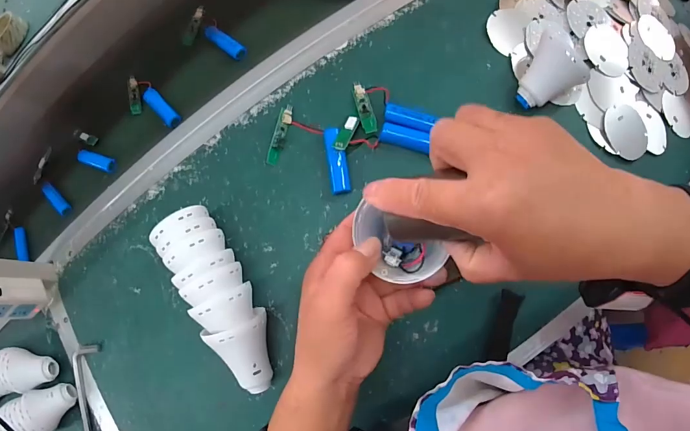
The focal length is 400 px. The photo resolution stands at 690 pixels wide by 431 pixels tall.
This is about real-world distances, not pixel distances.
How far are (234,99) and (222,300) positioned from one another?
0.236 metres

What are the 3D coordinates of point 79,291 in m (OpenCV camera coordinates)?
(-0.336, 0.094, 0.423)

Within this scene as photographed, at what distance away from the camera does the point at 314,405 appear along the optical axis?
23.8 centimetres

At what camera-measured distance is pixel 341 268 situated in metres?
0.226

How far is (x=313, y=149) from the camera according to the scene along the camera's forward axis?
1.349ft

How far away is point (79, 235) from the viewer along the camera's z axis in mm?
440

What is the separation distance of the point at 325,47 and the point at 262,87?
3.40 inches

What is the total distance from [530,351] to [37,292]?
0.561 metres

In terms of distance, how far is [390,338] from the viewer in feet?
1.201

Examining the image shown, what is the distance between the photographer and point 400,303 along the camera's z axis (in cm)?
28.2

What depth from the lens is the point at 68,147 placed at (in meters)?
0.464

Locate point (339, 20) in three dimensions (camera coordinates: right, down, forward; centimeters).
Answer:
(0.4, -23.0, 43.1)

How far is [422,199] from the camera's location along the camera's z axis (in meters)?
0.193

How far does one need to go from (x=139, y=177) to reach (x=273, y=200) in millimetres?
180

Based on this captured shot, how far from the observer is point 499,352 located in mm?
342

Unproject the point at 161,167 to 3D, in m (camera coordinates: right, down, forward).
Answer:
(-0.214, -0.060, 0.435)

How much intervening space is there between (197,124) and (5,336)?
18.22 inches
